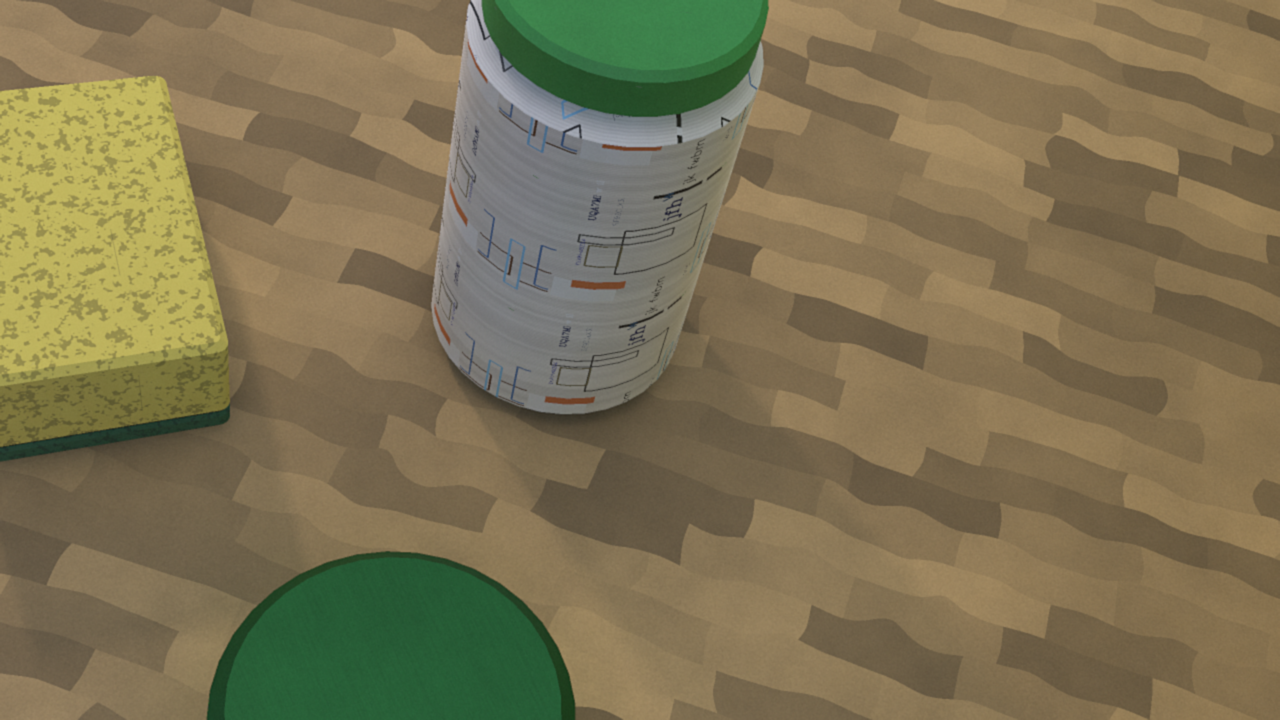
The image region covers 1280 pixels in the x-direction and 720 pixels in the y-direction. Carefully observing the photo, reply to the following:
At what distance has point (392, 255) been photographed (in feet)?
1.687

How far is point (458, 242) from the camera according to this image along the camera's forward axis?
45.2cm

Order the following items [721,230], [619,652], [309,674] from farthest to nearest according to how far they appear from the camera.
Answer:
[721,230] > [619,652] > [309,674]

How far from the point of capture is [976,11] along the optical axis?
0.631 m

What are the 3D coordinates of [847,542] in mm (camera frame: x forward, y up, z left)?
(481, -52, -59)

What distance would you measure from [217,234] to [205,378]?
0.243 ft

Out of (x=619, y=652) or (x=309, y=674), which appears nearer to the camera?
(x=309, y=674)

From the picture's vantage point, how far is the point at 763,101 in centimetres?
58.3

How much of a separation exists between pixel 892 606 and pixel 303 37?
0.880 ft

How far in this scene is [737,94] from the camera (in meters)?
0.409

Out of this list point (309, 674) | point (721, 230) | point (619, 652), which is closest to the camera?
point (309, 674)

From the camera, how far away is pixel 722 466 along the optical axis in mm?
489

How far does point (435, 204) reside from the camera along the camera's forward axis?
529 mm

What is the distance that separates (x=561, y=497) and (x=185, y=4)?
0.221 metres

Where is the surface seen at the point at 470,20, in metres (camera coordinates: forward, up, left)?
(0.411, 0.082, 0.041)

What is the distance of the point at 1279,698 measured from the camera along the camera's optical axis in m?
0.476

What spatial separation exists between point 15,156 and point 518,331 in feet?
0.481

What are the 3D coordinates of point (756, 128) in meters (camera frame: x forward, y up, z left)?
(0.574, 0.078, -0.039)

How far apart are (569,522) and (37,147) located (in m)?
0.179

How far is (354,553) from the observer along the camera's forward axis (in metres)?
0.452

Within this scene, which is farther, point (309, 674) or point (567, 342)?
point (567, 342)

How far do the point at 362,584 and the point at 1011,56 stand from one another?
0.336m

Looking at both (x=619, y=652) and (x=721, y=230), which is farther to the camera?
(x=721, y=230)
